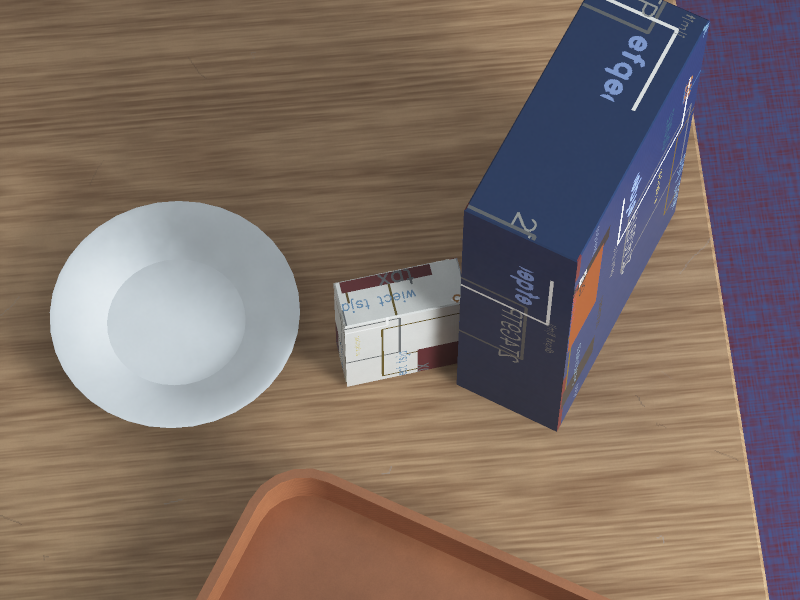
Input: Can you estimate how far the plate @ <174, 314> is from the box @ <576, 203> (feet)?
Output: 1.0 feet
Input: Judging from the image, how far is the surface at <162, 363> from the surface at <707, 582> (feet)?
Output: 1.1 feet
Input: What's the distance between the surface at <320, 103> and the surface at <526, 177> (feet)?
Output: 1.0 feet
Input: Tell me the distance between the camera and the surface at <526, 177>. [feet]
Output: 5.0 feet
Input: In the actual world, the surface at <182, 559> is how far from the surface at <342, 4> (feet)?
Output: 1.2 feet
Input: Give me the range from the camera to the surface at <320, 103>. [feet]
Output: 5.8 feet
